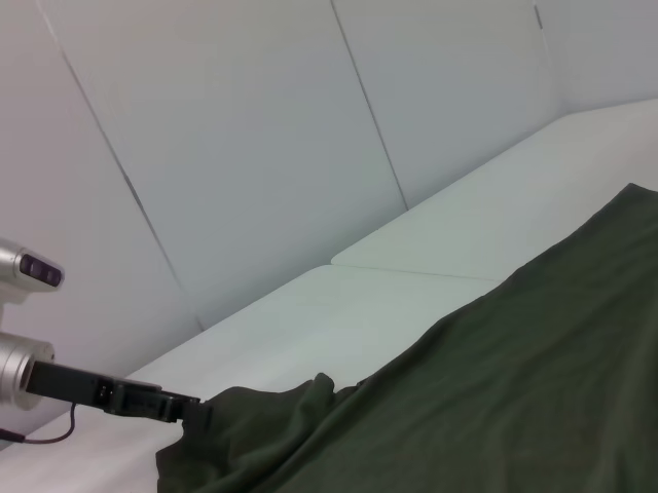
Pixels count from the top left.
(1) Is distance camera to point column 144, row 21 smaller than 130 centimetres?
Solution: Yes.
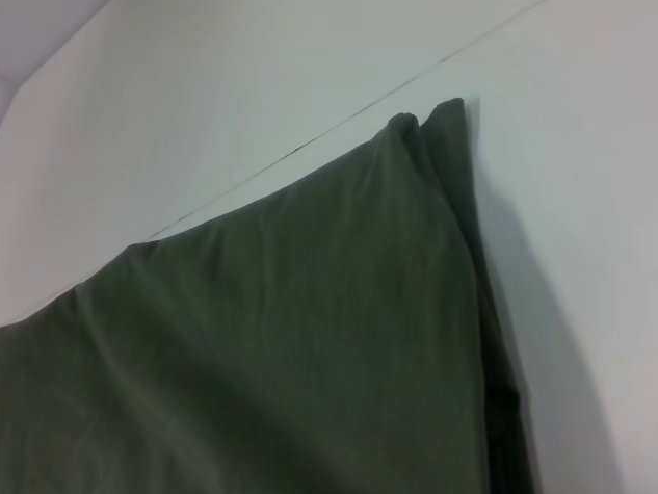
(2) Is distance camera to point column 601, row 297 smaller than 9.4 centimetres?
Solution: No.
